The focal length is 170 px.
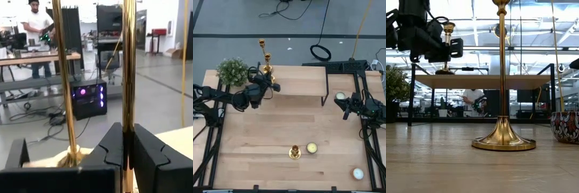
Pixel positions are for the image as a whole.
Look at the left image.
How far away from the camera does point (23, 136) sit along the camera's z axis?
2202 mm

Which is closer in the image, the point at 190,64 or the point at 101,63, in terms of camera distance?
the point at 101,63

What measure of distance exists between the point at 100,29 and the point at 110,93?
3.577 ft

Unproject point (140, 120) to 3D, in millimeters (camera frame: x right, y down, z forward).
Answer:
(623, 335, 2398)

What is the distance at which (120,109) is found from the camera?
2762 millimetres

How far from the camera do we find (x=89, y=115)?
8.411ft

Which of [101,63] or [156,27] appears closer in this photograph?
[101,63]

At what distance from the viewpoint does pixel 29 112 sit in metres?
2.82

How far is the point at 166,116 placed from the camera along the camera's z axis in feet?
8.08

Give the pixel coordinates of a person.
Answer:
(37, 32)

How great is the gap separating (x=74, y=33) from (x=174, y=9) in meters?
4.61

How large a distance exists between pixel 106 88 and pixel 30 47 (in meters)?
1.31

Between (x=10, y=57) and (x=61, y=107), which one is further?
(x=61, y=107)

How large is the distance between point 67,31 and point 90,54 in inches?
69.77

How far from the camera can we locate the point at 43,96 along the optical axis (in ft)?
8.98

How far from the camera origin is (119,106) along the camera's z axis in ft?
9.44

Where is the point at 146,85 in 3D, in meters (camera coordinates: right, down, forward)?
(1.111, -0.245, 3.815)

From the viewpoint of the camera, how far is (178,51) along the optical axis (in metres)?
6.31
